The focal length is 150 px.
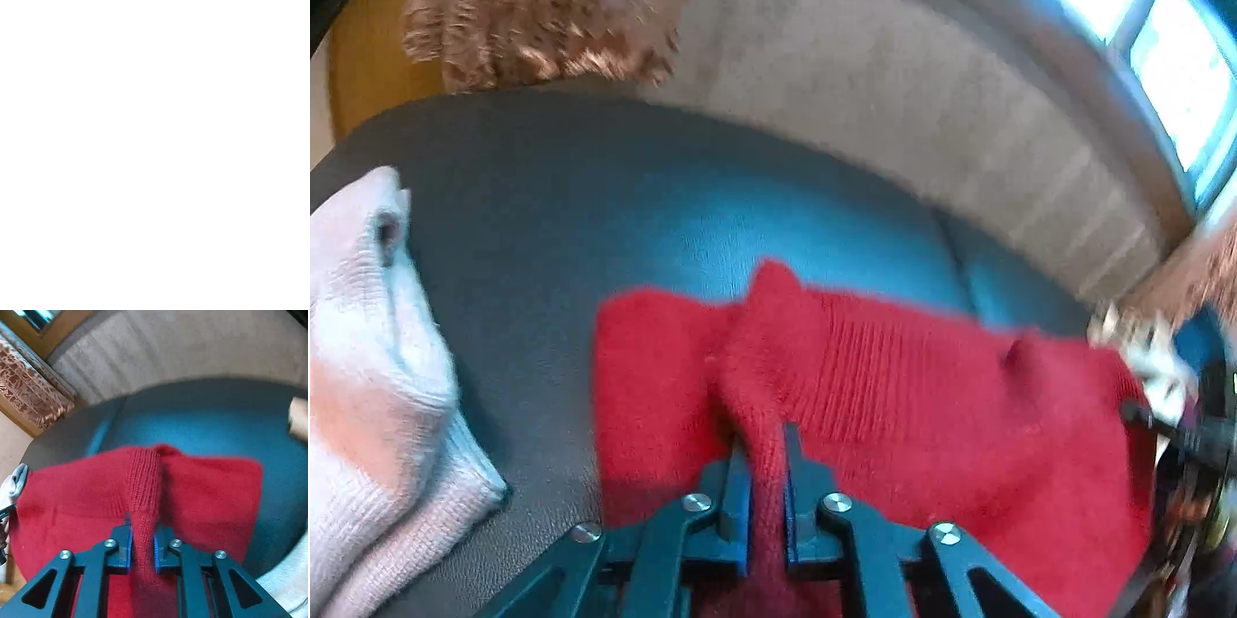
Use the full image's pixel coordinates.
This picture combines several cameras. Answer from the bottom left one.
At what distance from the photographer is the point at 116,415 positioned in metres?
0.305

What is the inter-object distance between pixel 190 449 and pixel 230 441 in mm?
54

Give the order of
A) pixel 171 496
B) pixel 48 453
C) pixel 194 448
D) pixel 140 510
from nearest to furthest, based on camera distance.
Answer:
pixel 140 510 < pixel 171 496 < pixel 194 448 < pixel 48 453

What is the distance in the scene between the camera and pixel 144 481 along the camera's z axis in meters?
0.123

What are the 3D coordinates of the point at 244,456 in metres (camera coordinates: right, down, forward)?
(0.104, -0.010, 0.144)

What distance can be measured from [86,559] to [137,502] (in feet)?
0.197

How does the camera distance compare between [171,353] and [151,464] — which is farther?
[171,353]

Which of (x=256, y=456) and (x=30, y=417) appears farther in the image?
(x=30, y=417)

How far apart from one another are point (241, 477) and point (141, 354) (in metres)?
0.521

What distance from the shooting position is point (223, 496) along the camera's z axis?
121mm

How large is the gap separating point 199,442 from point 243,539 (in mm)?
124

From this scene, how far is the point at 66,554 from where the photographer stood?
2.25 inches

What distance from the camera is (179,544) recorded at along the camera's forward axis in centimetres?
7.5

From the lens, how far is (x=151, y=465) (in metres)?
0.133

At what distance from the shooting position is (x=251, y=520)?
0.102 m

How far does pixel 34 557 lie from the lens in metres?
0.136

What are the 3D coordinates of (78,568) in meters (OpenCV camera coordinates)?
(-0.039, 0.055, 0.054)
